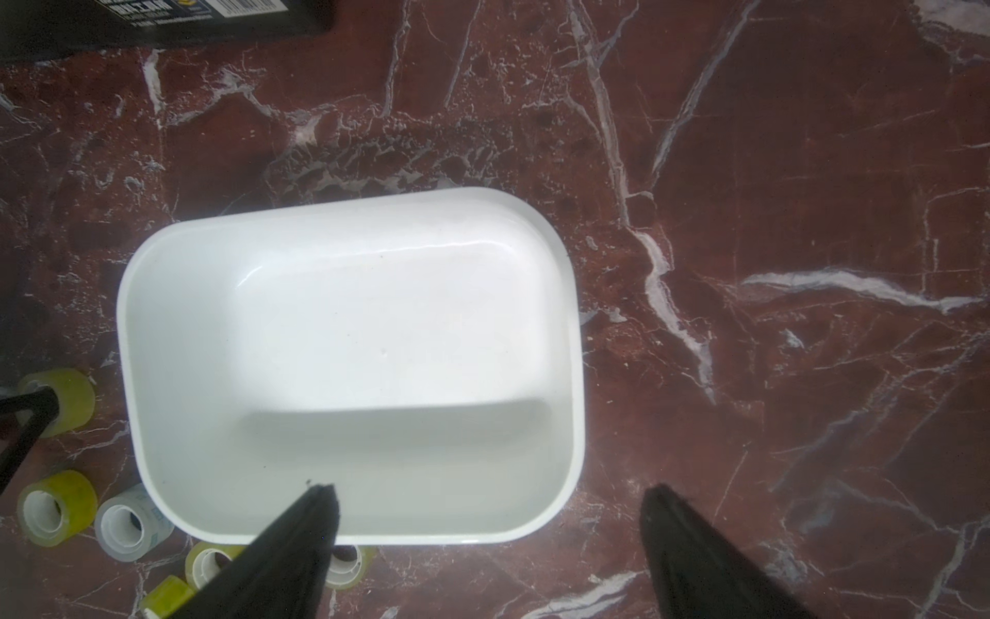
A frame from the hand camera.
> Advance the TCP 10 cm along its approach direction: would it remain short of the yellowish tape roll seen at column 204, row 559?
No.
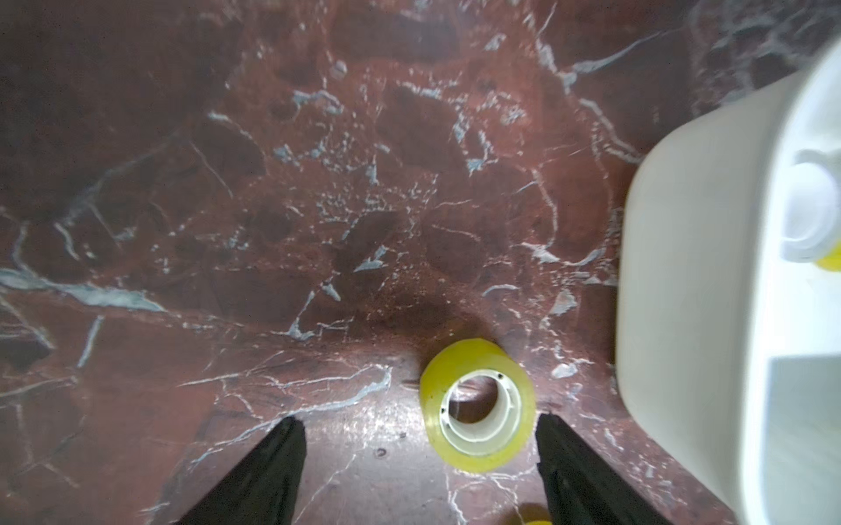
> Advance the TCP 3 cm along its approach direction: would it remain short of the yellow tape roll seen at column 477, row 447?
No.
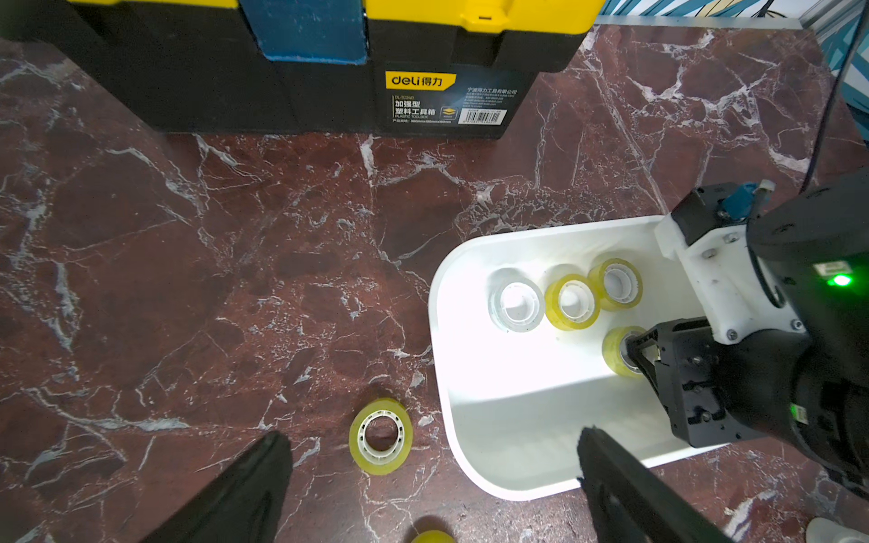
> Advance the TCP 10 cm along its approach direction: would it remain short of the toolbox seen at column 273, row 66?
Yes.
